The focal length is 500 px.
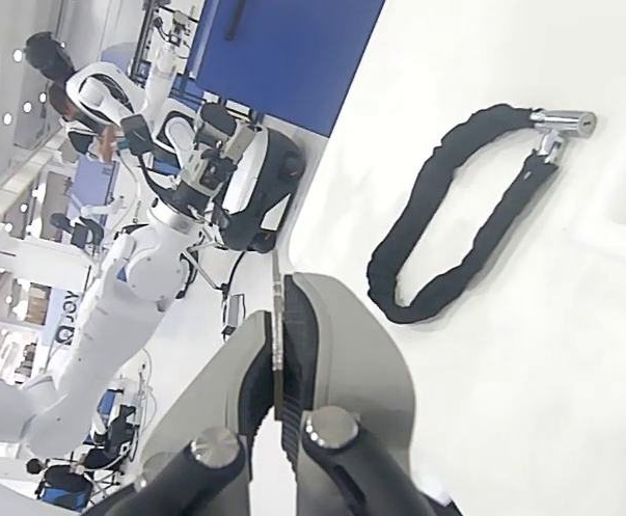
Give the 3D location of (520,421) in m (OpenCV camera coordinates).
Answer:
(0.154, 0.118, 0.373)

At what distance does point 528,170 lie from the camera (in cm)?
43.2

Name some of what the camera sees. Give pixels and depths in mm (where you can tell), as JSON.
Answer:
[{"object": "lock", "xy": [396, 294], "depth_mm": 555}, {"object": "key", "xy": [276, 281]}]

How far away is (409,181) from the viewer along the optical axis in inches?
23.87

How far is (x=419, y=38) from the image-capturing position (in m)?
0.688

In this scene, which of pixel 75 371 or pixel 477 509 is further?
pixel 75 371

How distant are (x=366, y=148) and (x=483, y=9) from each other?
0.217 m

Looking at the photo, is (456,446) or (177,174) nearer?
(456,446)

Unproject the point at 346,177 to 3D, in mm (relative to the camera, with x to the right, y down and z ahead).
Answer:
(53, -122, 763)

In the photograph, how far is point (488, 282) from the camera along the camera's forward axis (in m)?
0.447

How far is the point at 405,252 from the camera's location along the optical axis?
0.566 m

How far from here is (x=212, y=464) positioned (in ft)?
0.263

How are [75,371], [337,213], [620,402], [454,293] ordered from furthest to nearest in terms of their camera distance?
1. [337,213]
2. [75,371]
3. [454,293]
4. [620,402]

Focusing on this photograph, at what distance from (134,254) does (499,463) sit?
1.634ft

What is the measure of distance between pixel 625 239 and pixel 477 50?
33.1cm

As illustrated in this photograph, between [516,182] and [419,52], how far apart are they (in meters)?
0.315

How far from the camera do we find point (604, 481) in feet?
1.011

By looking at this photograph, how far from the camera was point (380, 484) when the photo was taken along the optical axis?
76 mm
